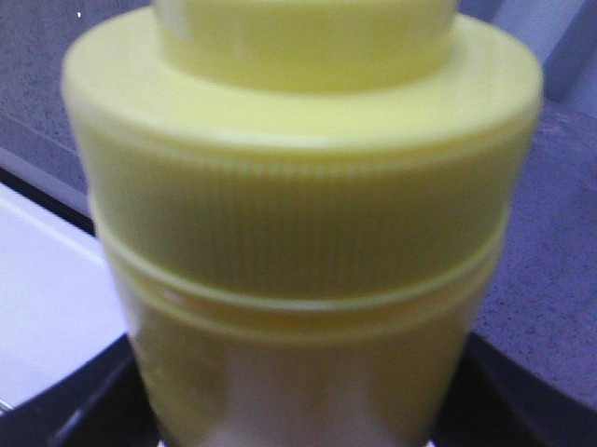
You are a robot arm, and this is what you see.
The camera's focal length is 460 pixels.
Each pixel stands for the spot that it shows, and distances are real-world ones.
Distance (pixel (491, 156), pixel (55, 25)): 58 cm.
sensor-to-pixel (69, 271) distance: 41 cm.
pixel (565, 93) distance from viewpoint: 79 cm.
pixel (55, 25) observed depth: 55 cm.
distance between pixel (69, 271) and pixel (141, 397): 39 cm.
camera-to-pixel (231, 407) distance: 6 cm.
